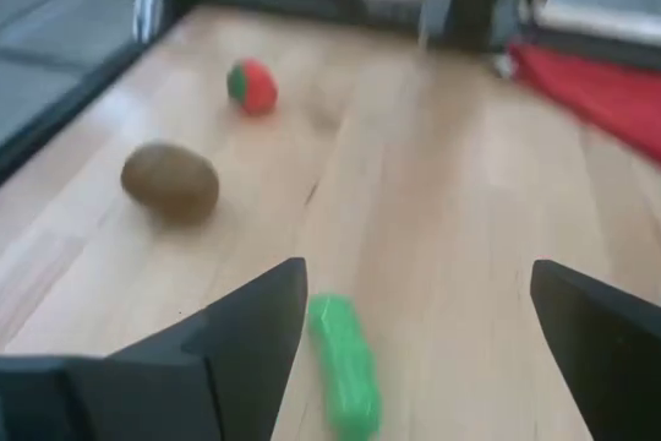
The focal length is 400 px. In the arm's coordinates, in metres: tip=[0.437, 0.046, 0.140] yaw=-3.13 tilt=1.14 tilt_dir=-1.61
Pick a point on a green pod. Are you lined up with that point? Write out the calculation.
Green pod: at (354, 402)
Going straight down, the gripper lands at: (371, 427)
Gap right in the picture ≈ -0.009 m
Gap up in the picture ≈ 0.011 m
Picture right, in the arm's axes = (cos(yaw), sin(yaw)) = (cos(-3.13), sin(-3.13)) = (-1.000, -0.012)
Picture up, in the arm's axes = (-sin(yaw), cos(yaw)) = (0.012, -1.000)
Move = gap right × picture right + gap up × picture up = -0.009 × (-1.000, -0.012) + 0.011 × (0.012, -1.000) = (0.009, -0.011) m
New position = tip + move = (0.437, 0.046) + (0.009, -0.011) = (0.446, 0.035) m
Length of the move = √(0.009² + (-0.011)²) = 0.014 m
Lined up (within 0.02 m)? 0.014 < 0.02, so yes
